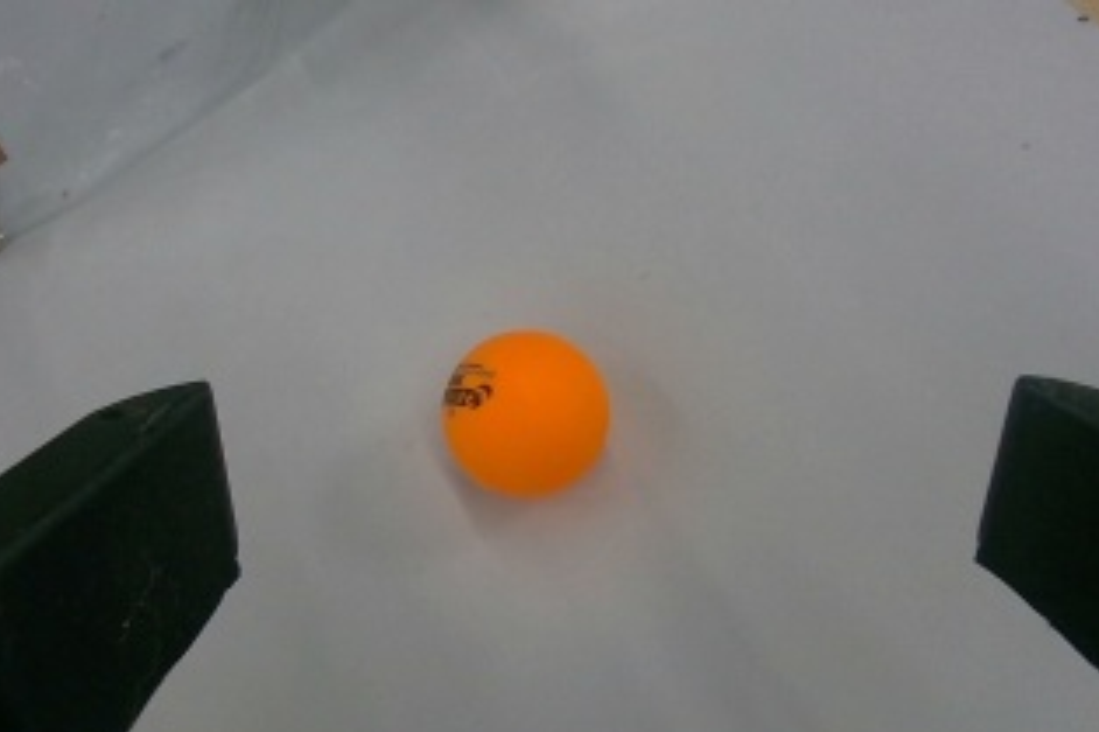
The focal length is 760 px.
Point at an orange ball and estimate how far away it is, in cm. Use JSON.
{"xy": [523, 415], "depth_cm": 16.7}
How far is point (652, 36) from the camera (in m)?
0.250
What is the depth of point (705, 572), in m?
0.188
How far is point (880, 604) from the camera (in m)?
0.182
